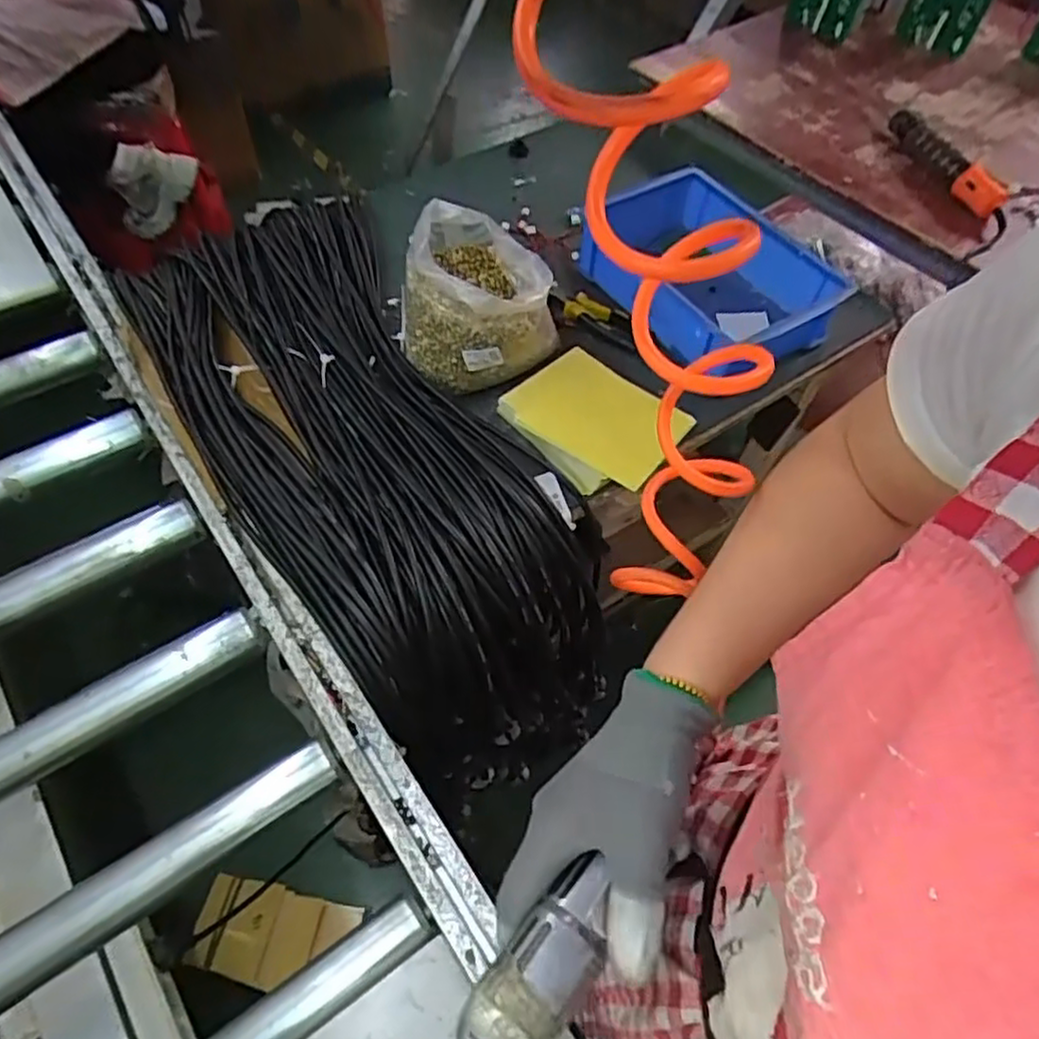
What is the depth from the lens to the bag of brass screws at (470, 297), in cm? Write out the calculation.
Edge pixels: (459, 204), (459, 394)
Physical size across the line of sight ≈ 20.8 cm
Size in pixels = 394 − 204 = 190 px
Focal length ≈ 720 px
Depth = focal length × physical size ÷ size in pixels = 720 × 20.8 ÷ 190 = 78.8 cm
